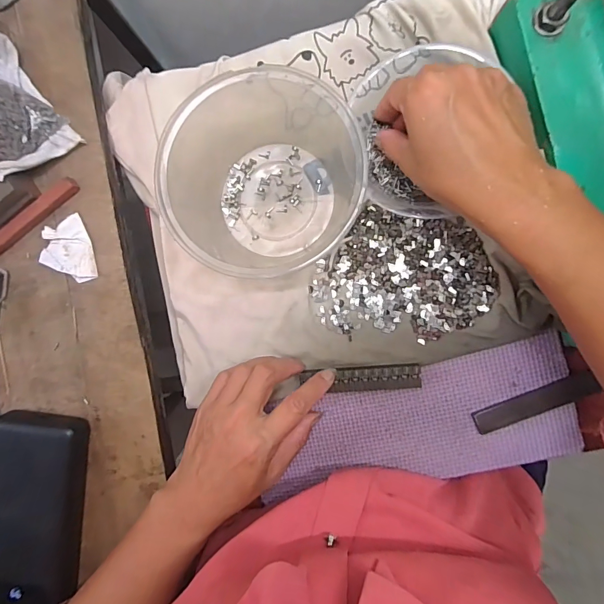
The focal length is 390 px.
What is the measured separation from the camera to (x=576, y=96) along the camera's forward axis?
258 mm

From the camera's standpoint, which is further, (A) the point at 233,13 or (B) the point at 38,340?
(A) the point at 233,13

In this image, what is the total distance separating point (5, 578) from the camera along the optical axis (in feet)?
1.031

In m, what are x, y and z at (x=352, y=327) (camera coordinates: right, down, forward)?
(0.042, 0.021, 0.327)

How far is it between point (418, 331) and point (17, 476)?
337 mm

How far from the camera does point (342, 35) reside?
1.044 ft

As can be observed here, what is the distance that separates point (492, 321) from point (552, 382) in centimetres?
7.0

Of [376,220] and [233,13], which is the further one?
[233,13]

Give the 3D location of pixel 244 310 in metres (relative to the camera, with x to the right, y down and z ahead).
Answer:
(-0.050, 0.007, 0.333)

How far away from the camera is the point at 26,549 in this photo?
31.3cm

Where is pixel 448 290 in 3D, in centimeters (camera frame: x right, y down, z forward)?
(11.5, -1.0, 30.8)

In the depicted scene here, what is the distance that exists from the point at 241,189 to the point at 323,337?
14.7 centimetres

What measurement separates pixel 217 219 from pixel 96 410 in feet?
0.624

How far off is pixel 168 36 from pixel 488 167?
45.4 cm

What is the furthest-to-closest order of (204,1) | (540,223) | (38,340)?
(204,1) > (38,340) > (540,223)

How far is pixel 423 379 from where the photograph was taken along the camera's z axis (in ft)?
1.083

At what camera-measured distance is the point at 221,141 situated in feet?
1.008

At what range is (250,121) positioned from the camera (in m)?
0.312

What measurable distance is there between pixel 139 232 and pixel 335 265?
20.1 cm

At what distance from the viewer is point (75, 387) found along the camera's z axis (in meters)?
0.324

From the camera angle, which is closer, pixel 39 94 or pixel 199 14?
pixel 39 94

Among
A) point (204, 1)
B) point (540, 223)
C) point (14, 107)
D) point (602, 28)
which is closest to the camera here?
point (540, 223)

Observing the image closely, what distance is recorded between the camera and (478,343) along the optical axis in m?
0.319
